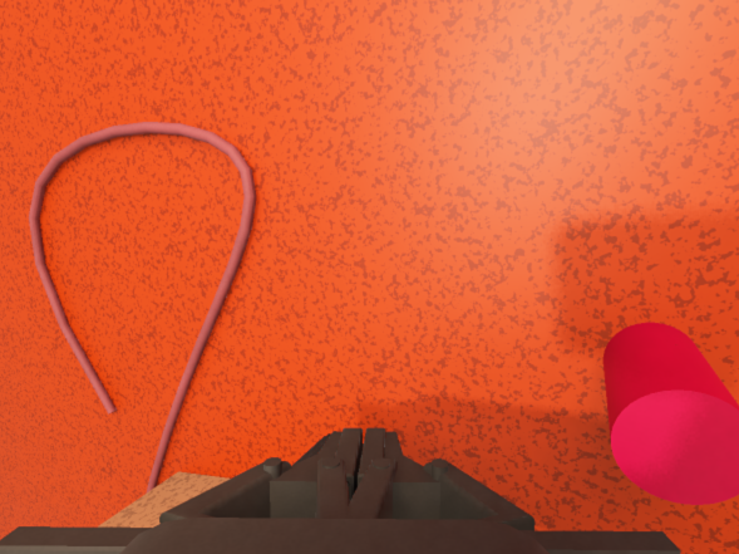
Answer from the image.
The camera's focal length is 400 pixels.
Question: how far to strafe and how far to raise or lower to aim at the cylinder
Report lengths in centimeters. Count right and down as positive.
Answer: [6.6, -3.1]

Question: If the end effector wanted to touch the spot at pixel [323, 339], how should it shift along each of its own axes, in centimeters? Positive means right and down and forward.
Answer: [-2.1, -2.7, 4.7]

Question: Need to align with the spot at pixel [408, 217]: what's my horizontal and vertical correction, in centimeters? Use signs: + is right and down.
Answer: [1.5, -7.6]

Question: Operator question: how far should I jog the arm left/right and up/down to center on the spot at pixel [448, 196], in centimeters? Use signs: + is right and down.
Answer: [2.8, -8.3]

